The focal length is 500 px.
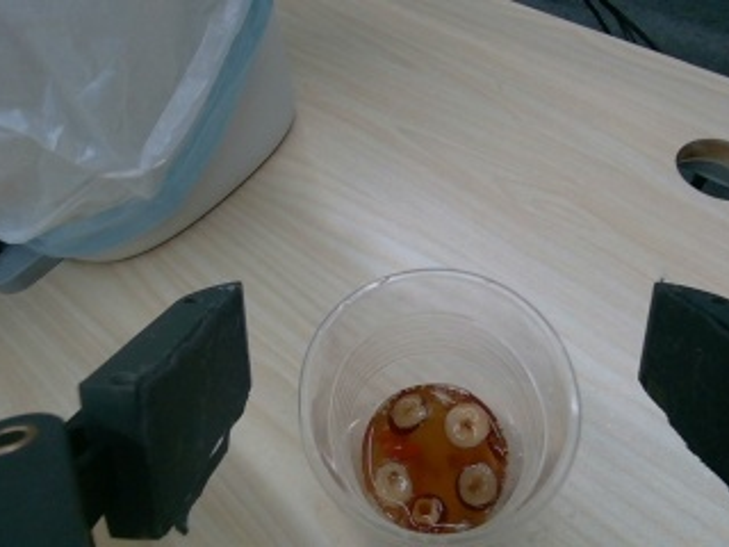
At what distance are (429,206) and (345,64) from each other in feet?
0.492

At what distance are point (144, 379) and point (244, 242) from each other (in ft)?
0.711

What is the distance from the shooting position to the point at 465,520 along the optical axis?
15.5 centimetres

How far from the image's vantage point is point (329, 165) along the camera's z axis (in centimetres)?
30.4

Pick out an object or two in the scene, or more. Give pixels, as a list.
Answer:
- clear plastic cup (440, 399)

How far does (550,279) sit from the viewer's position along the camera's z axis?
24.1cm

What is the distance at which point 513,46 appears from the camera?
352 mm

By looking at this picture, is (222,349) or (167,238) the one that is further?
(167,238)

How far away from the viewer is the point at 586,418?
0.660 ft

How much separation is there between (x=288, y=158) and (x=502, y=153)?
131 mm

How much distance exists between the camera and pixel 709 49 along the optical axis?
1.257 meters

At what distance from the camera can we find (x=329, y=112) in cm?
33.1

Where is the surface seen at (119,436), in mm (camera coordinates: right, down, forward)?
(-31, 21, 65)

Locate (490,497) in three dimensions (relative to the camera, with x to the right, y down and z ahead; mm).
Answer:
(41, 73, 158)

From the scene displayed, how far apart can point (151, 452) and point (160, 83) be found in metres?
0.174

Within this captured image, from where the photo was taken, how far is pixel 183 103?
210 mm

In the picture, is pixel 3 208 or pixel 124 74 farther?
pixel 3 208

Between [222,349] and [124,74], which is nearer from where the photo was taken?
[222,349]
